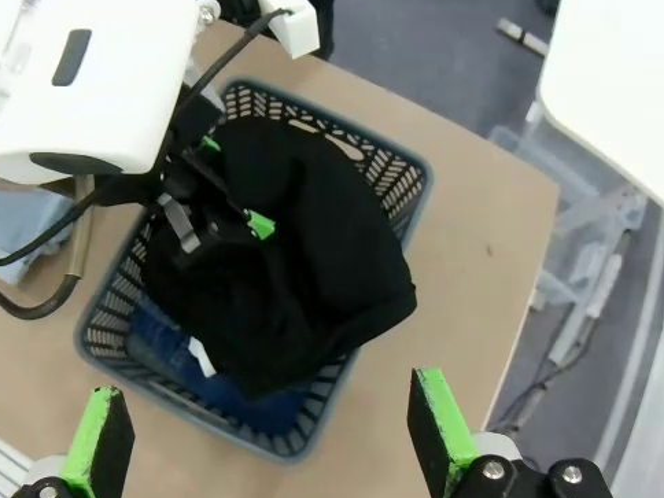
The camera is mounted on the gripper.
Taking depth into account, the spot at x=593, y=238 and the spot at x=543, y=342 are 0.4 m apart.
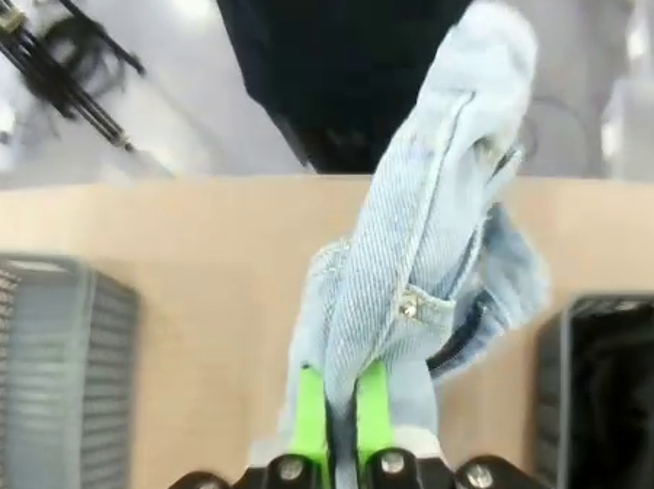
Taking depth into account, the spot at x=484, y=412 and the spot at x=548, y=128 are 1.2 m apart.
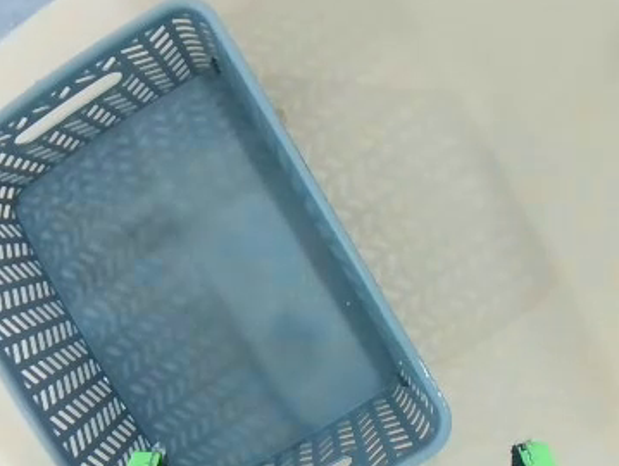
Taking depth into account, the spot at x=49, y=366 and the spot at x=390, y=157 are 0.3 m apart.
